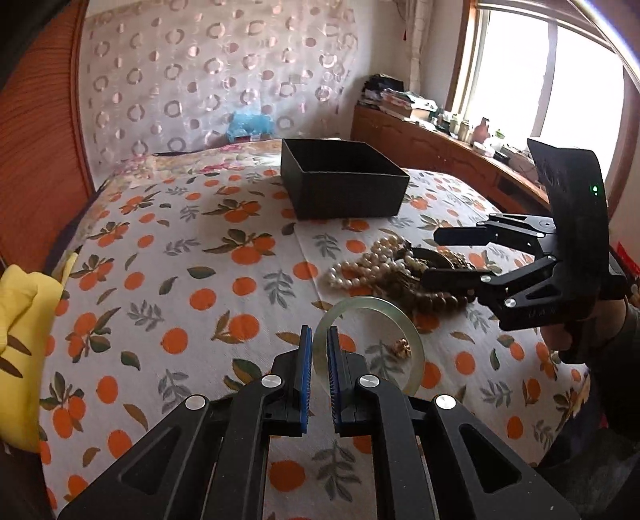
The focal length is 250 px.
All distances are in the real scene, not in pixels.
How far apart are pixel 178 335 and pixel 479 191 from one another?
153.4 centimetres

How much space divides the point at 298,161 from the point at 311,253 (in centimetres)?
17.3

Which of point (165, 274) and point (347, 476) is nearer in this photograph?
point (347, 476)

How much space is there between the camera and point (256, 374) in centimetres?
14.1

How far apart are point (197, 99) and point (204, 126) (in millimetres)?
253

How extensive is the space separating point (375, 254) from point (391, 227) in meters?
0.076

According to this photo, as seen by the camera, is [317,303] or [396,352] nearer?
[396,352]

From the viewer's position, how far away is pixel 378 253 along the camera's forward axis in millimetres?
218

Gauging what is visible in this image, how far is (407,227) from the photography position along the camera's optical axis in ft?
0.926

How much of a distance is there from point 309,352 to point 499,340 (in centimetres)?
18.8

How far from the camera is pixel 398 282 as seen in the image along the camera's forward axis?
0.651 feet

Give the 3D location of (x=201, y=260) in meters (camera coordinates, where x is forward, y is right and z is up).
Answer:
(0.203, -0.106, 0.011)

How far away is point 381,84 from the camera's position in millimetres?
1633

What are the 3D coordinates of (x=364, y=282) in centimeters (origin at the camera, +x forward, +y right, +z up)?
(20.3, 3.7, -0.8)

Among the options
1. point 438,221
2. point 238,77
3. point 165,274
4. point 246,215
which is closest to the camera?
point 165,274

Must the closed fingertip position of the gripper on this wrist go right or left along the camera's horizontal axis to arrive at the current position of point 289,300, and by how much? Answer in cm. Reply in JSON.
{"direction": "left", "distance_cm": 2.2}

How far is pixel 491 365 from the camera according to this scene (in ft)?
0.519

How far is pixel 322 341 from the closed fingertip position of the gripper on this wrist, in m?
0.003

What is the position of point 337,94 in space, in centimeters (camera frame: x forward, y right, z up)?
(178.7, 15.9, 159.9)

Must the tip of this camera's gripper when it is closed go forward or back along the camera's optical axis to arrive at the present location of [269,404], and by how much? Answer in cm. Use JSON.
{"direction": "back", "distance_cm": 5.9}

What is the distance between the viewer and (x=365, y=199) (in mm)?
261

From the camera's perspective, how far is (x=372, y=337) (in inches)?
6.71

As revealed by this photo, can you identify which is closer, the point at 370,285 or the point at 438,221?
the point at 370,285

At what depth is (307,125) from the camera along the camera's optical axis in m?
1.918

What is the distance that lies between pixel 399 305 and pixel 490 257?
0.181 metres

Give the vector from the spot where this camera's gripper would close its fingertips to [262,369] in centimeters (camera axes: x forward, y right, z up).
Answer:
(1.3, -3.6, -2.6)

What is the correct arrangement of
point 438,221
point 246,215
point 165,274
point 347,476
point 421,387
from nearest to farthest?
1. point 347,476
2. point 421,387
3. point 165,274
4. point 246,215
5. point 438,221
